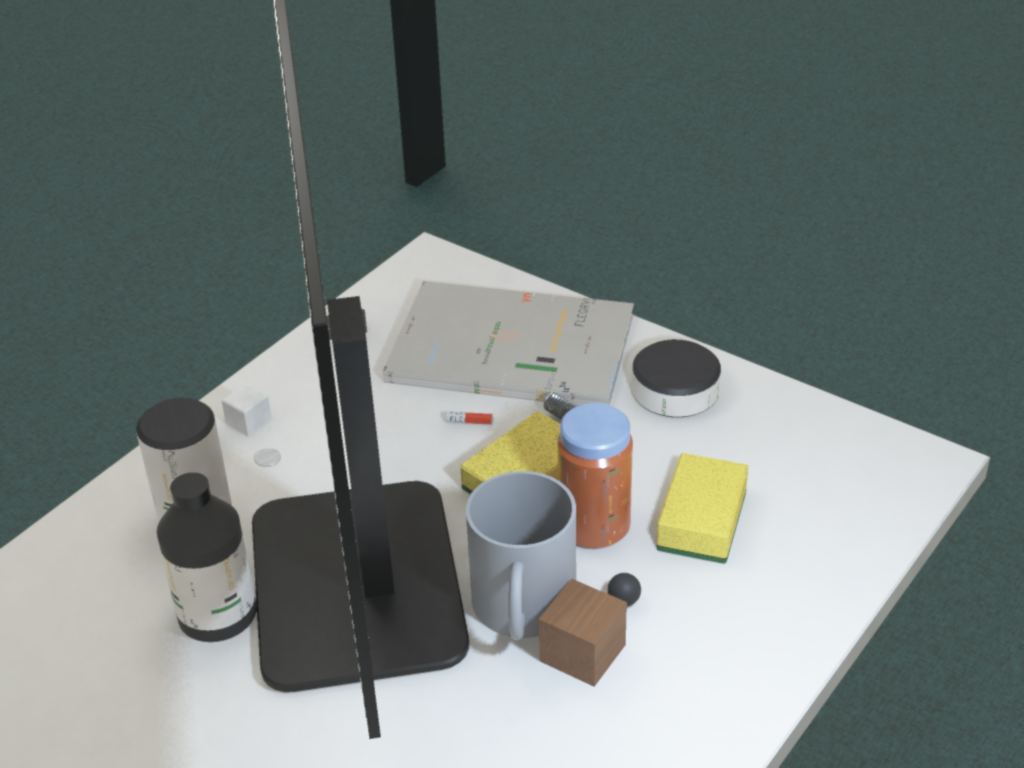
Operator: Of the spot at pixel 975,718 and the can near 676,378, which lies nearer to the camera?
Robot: the can near 676,378
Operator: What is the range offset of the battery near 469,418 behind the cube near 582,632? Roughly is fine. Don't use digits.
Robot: one foot
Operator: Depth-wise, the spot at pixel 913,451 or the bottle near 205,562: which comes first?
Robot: the bottle near 205,562
